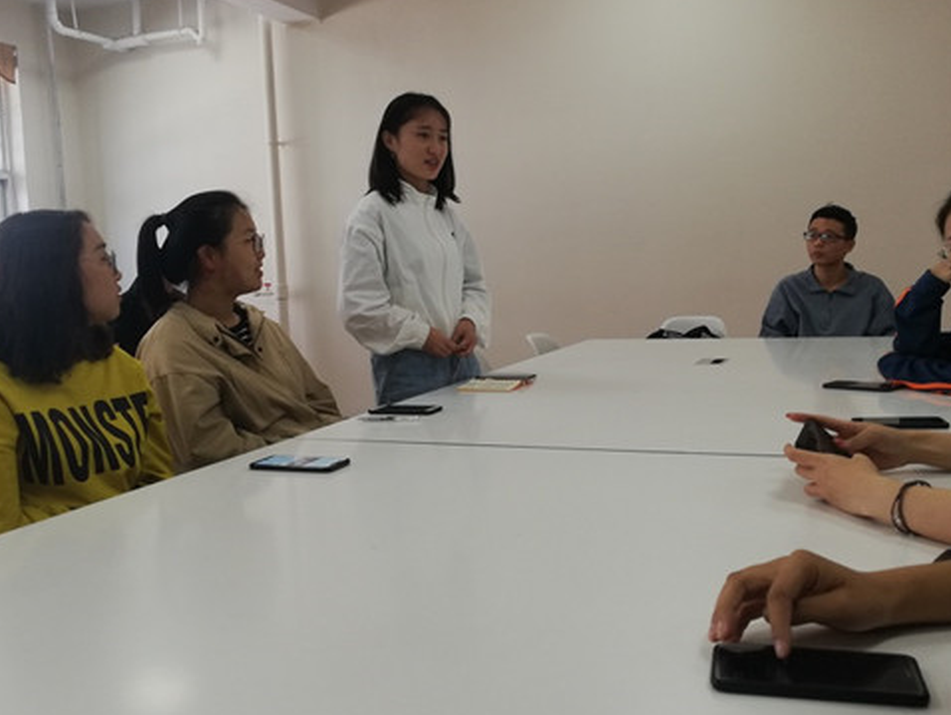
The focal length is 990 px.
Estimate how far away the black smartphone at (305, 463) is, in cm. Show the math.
Edge pixels: (251, 462), (349, 465)
True size across the line of sight ≈ 17.1 cm
Size in the image = √((349 − 251)² + (465 − 462)²) = 98 px
Depth = focal length × true size ÷ size in the image = 990 × 17.1 ÷ 98 = 172.7 cm
